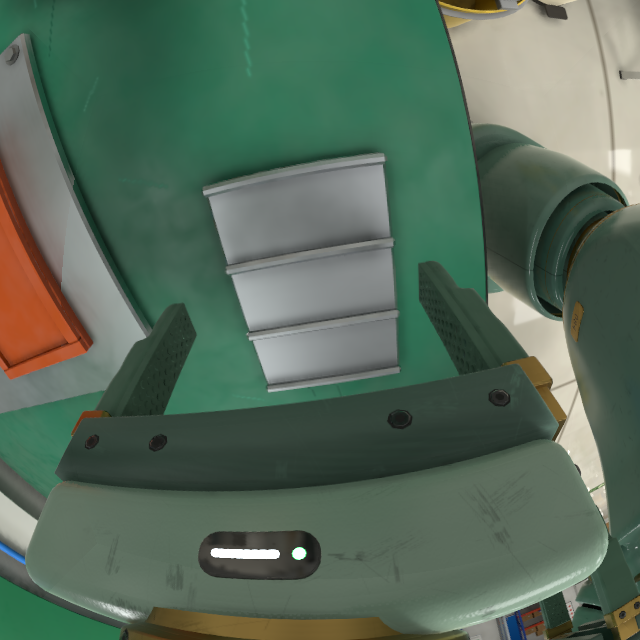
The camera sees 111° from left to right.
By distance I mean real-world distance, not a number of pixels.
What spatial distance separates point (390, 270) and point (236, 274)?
0.092 m

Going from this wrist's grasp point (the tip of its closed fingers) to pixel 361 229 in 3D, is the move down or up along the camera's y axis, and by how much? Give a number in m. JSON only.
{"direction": "up", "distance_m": 0.042}

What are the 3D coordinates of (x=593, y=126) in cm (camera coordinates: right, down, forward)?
(99.5, -70.4, 75.9)

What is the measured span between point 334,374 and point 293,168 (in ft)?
0.473

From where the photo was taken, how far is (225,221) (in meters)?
0.174

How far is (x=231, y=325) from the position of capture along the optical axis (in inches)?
8.71

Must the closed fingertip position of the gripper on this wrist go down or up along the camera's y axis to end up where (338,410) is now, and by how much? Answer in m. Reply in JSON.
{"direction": "down", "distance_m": 0.027}

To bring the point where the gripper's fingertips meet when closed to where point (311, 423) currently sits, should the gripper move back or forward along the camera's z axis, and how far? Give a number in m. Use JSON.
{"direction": "back", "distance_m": 0.091}

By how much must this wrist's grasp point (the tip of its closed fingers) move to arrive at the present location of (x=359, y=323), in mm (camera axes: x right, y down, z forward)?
(34, 11, 55)

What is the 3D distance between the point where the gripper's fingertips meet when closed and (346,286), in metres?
0.055

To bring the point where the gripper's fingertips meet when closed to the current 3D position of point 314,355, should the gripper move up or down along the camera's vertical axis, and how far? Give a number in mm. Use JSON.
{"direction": "down", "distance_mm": 34}

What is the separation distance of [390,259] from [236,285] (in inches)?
3.70

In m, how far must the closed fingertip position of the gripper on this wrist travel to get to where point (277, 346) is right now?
0.077

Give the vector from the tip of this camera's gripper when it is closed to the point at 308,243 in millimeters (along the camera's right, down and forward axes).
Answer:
(3, -34, 32)

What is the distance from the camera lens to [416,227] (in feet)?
0.616

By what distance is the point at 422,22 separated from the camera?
12.1 centimetres

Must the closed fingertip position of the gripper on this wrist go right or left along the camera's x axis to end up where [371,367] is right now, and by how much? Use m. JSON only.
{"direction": "right", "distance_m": 0.046}

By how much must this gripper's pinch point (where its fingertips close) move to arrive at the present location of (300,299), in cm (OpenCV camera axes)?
(-0.3, -0.3, 5.1)

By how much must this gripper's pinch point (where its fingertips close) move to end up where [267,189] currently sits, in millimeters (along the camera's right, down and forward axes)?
(-19, -61, 14)

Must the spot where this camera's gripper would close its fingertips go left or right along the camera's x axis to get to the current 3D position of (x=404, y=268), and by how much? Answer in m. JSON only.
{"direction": "right", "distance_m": 0.063}
